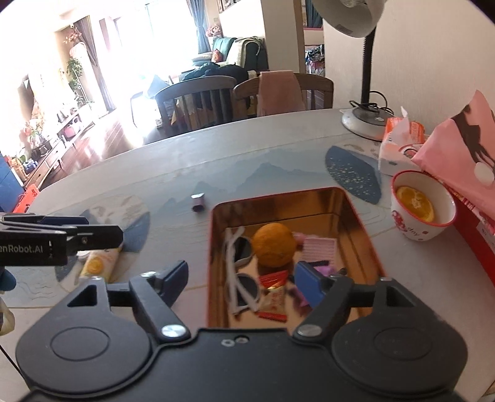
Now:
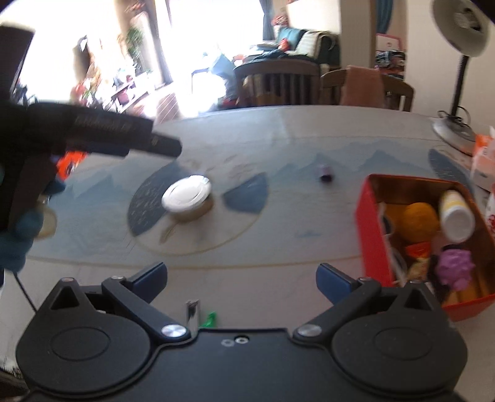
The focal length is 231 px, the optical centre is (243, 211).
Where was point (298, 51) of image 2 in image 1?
[228, 61]
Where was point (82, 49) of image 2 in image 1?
[26, 87]
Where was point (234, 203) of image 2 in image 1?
[124, 244]
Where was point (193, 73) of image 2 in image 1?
[131, 98]
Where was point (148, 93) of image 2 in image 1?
[93, 123]
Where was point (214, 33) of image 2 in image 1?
[151, 54]
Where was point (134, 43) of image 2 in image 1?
[75, 74]
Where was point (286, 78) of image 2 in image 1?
[205, 96]
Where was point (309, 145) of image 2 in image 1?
[194, 173]
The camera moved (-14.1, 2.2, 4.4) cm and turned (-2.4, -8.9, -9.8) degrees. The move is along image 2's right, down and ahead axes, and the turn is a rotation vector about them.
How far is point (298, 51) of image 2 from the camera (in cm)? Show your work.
In image 1: (228, 61)
Lens distortion: too large to triangulate
Estimated depth ≈ 197.9 cm
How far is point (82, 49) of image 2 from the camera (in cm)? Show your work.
In image 1: (26, 87)
Lens distortion: too large to triangulate
Estimated depth ≈ 203.7 cm
